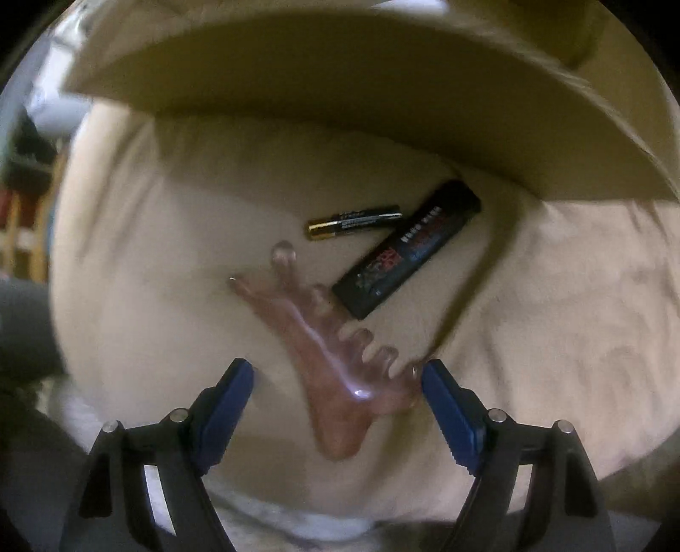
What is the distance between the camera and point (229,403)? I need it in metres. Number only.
0.083
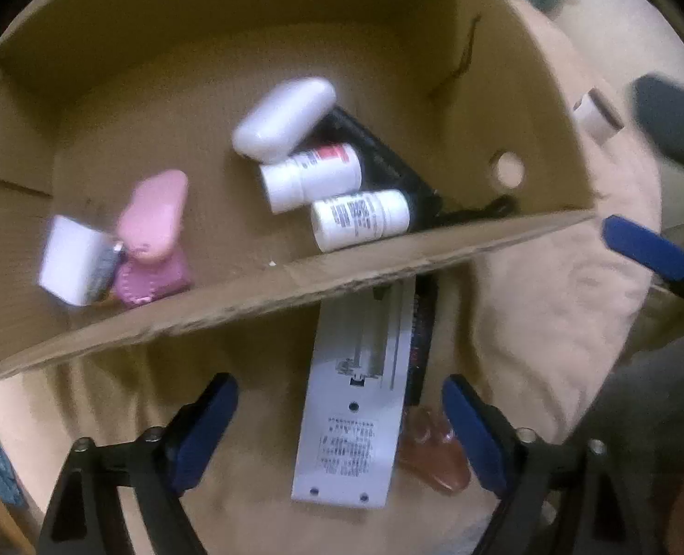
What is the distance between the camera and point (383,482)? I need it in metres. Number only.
0.105
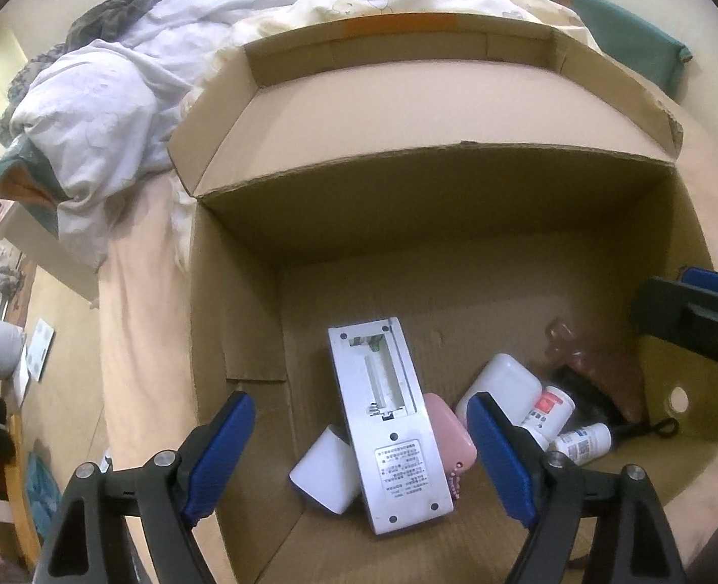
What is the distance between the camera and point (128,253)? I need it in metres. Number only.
0.301
